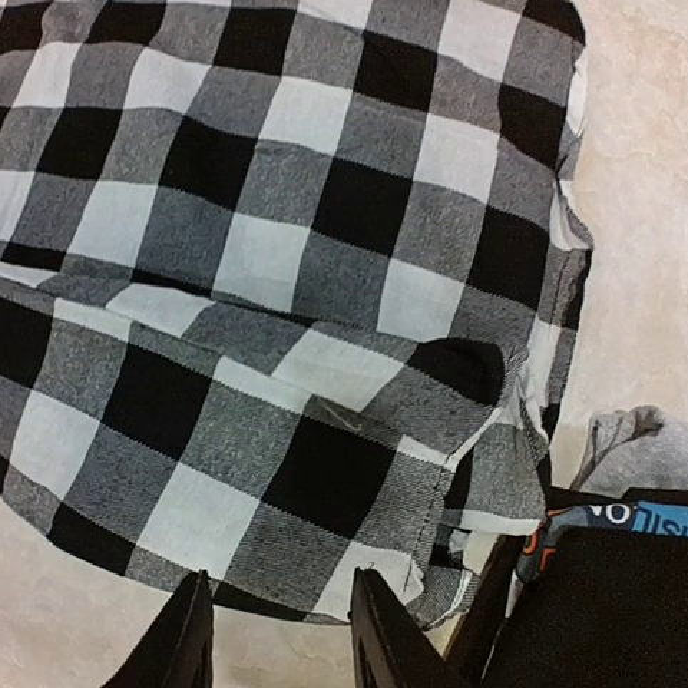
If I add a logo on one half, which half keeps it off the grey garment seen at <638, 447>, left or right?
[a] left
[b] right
a
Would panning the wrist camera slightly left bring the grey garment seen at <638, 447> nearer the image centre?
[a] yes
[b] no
b
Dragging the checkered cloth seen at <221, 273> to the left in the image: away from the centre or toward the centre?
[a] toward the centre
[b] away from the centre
b
